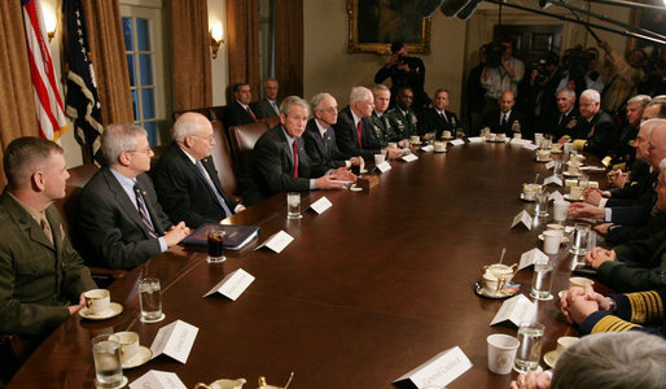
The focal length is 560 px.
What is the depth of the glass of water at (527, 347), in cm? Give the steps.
Edge pixels: (532, 323), (527, 372)
True span: about 12.4 cm
Apparent span = sqrt((532 - 527)^2 + (372 - 323)^2) = 49 px
Distance = focal length * true span / apparent span = 560 * 12.4 / 49 = 141.7 cm
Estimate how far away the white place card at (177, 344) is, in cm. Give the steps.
Edge pixels: (152, 357), (198, 328)
True span: about 14.6 cm
Apparent span = sqrt((198 - 152)^2 + (357 - 328)^2) = 54 px
Distance = focal length * true span / apparent span = 560 * 14.6 / 54 = 151.4 cm
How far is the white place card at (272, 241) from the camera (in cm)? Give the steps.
Edge pixels: (256, 250), (282, 230)
True span: about 13.4 cm
Apparent span = sqrt((282 - 256)^2 + (250 - 230)^2) = 33 px
Distance = focal length * true span / apparent span = 560 * 13.4 / 33 = 227.4 cm
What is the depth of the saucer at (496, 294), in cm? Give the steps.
Edge pixels: (473, 289), (519, 292)
True span: about 15.2 cm
Apparent span = sqrt((519 - 473)^2 + (292 - 289)^2) = 46 px
Distance = focal length * true span / apparent span = 560 * 15.2 / 46 = 185.0 cm
